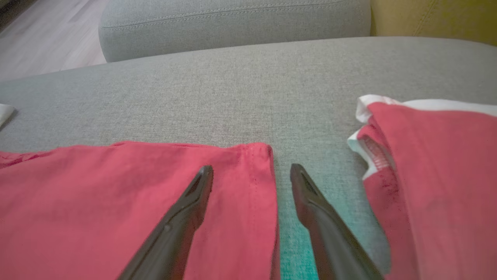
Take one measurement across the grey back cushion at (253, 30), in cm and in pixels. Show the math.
Real size: about 51.9 cm
Opposite edges: (99, 30), (369, 30)
Size in the image = 369 - 99 = 270 px
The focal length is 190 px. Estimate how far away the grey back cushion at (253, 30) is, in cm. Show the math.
Distance = focal length * real size / size in the image = 190 * 51.9 / 270 = 36.5 cm
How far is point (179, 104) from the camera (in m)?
0.163
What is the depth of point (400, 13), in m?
0.290
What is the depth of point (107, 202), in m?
0.110
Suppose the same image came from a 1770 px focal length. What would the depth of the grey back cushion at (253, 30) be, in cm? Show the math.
Distance = focal length * real size / size in the image = 1770 * 51.9 / 270 = 340.2 cm
